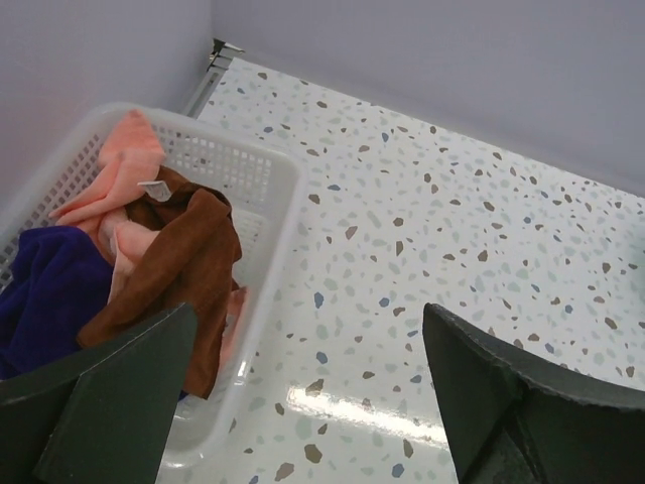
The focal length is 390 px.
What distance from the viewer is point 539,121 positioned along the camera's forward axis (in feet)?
2.337

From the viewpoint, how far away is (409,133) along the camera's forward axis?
0.695 m

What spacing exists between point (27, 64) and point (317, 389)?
0.424 m

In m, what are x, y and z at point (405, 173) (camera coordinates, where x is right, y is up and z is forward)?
(0.125, 0.117, 0.644)

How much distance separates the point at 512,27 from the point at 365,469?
0.643m

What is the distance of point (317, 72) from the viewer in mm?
719

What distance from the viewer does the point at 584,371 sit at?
1.769ft

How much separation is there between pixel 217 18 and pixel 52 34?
392 millimetres

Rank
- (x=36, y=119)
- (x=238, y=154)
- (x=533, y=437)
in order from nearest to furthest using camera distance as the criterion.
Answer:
(x=533, y=437) → (x=36, y=119) → (x=238, y=154)

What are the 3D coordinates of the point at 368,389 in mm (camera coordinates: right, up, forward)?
(46, -170, 463)

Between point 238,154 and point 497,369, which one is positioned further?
point 238,154

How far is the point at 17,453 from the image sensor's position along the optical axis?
0.063 m

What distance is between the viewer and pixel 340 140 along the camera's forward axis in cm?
64.8

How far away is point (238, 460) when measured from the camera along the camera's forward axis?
15.69 inches

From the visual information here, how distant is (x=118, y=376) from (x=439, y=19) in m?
0.676

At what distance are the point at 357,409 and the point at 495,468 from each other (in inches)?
15.30

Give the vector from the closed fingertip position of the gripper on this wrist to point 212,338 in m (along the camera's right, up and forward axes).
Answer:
(-0.106, -0.067, 0.236)

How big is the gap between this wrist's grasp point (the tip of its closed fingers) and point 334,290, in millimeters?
368

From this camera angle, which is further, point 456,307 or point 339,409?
point 456,307

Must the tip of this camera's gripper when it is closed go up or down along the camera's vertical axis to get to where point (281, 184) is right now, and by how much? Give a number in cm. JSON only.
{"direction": "up", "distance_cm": 10.0}

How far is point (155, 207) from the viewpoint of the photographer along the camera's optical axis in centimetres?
43.1

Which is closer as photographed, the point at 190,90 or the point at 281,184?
the point at 281,184

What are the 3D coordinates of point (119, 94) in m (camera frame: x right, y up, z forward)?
(-0.262, 0.188, 0.485)

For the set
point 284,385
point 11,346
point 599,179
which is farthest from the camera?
point 599,179

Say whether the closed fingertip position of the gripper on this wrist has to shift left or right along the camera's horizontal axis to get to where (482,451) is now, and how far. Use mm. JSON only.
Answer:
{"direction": "right", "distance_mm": 45}

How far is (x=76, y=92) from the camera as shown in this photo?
1.339 ft

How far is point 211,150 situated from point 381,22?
0.365 metres
